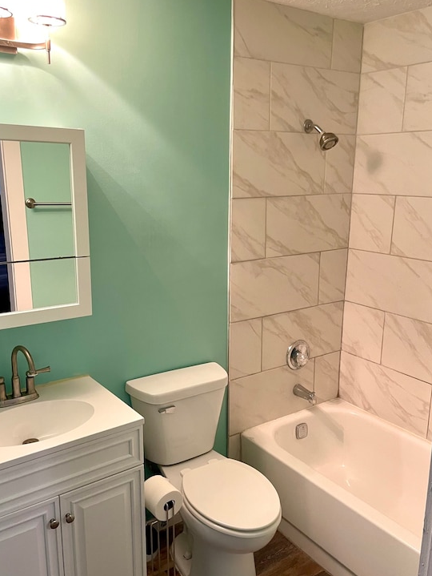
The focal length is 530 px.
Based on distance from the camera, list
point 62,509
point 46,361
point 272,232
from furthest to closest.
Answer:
point 272,232 → point 46,361 → point 62,509

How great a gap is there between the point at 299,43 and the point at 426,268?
1.23 m

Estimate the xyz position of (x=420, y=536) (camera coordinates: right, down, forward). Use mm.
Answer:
(815, 989, 2086)

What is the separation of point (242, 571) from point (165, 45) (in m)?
2.15

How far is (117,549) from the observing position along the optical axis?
6.20ft

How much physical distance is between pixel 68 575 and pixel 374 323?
1886 millimetres

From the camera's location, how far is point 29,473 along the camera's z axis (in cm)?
164

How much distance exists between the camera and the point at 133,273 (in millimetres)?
2240

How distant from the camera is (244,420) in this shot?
2.71m

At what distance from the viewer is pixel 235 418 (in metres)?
2.68

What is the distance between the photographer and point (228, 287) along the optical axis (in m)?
2.53

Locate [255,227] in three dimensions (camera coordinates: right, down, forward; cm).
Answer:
(19, -29, 254)

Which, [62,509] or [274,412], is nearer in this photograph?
[62,509]

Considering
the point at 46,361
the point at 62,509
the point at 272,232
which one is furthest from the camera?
the point at 272,232

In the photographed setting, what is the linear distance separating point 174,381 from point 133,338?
0.26 metres

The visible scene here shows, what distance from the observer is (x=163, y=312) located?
7.76 feet

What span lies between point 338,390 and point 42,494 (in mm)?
1916

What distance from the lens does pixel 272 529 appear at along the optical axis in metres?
1.97

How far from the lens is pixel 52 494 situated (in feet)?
5.59

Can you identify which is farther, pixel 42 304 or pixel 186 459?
pixel 186 459

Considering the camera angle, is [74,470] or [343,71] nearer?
[74,470]

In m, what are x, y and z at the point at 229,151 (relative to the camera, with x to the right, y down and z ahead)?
(0.06, -0.62, 2.40)

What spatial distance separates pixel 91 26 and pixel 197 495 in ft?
6.00
